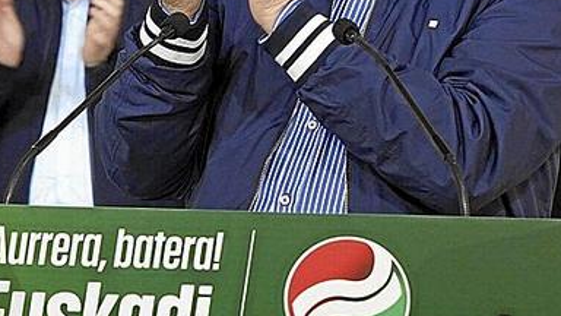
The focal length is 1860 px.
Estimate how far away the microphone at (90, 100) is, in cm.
260.9
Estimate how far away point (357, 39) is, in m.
2.520
